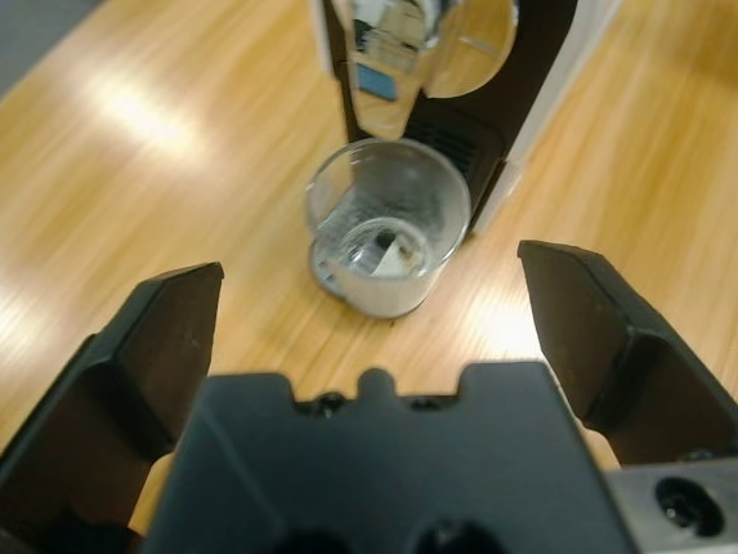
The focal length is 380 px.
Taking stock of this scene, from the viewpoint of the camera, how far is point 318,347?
25.9 cm

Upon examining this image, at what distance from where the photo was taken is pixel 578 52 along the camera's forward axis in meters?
0.122

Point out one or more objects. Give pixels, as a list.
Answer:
- cup (389, 223)

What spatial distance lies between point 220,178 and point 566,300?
27.8 cm

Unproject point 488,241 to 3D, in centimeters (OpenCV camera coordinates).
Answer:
(8.8, -2.6, 28.3)

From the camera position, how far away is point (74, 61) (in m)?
0.347

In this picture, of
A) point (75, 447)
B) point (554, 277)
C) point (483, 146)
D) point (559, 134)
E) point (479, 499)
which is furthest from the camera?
point (559, 134)

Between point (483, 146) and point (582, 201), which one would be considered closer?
point (483, 146)

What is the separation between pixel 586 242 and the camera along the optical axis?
0.282 meters

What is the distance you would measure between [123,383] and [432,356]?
0.205 metres

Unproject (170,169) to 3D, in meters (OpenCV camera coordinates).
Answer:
(-0.159, -0.086, 0.307)

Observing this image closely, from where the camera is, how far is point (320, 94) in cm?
33.2

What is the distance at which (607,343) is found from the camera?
0.081 m

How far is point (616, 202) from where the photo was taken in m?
0.292

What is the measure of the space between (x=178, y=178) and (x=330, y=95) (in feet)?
0.468

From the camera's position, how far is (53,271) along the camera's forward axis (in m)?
0.279

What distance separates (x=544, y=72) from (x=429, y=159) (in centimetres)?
6.8

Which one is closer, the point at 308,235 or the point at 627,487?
the point at 627,487
